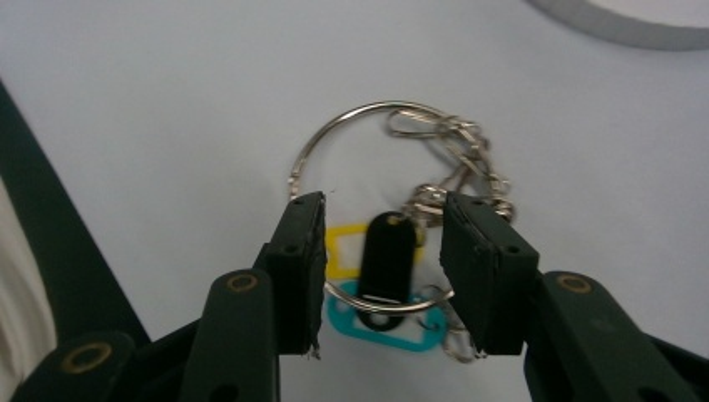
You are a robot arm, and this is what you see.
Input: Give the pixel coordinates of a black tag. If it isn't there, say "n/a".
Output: [385, 257]
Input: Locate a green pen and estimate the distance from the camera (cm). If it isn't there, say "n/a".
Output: n/a
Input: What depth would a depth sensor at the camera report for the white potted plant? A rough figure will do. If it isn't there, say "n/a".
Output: n/a
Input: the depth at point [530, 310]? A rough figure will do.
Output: Its depth is about 7 cm.
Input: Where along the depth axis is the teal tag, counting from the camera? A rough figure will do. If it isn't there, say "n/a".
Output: The depth is 15 cm.
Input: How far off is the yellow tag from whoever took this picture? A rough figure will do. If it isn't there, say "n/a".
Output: Estimated at 16 cm.
